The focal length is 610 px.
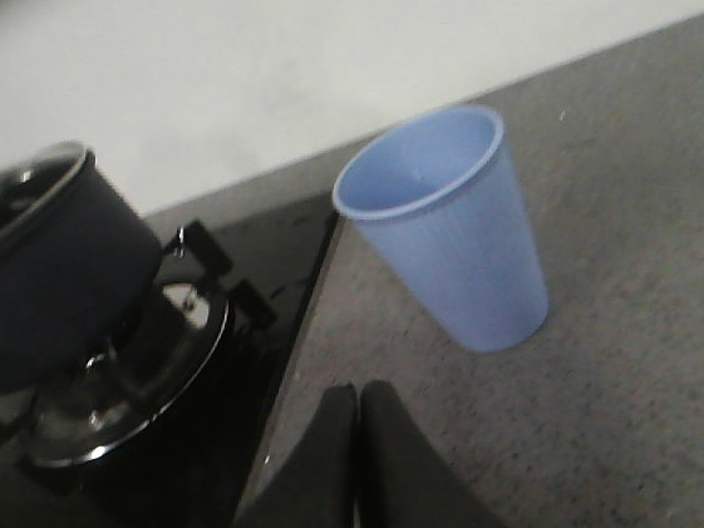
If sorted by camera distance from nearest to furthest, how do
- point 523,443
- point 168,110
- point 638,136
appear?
point 523,443, point 638,136, point 168,110

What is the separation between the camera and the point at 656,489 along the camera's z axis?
0.22 meters

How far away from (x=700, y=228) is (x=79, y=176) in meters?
0.35

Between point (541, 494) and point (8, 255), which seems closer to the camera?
point (541, 494)

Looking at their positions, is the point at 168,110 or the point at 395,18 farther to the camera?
the point at 168,110

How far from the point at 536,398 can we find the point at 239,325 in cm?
22.8

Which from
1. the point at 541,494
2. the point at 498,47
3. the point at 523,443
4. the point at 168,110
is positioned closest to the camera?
the point at 541,494

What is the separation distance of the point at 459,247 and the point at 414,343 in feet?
0.33

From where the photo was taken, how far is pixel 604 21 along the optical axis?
492mm

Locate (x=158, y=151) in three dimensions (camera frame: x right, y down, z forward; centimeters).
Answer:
(-20.5, -12.0, 65.9)

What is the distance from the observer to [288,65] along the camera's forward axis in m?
0.57

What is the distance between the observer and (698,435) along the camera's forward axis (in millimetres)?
231

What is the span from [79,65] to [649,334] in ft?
1.86

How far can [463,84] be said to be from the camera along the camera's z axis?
1.793 ft

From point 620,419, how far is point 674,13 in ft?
1.22

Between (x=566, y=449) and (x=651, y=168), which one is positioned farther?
(x=651, y=168)

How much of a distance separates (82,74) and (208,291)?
29.5 cm

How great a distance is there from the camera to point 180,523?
1.043ft

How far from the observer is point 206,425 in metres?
0.37

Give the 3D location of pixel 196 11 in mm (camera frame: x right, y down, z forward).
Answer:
(-138, -223, 550)

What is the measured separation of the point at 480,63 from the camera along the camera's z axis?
53.2 centimetres

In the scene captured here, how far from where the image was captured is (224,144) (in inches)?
25.07

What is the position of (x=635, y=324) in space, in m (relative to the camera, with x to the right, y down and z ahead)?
(0.130, 0.028, 0.281)
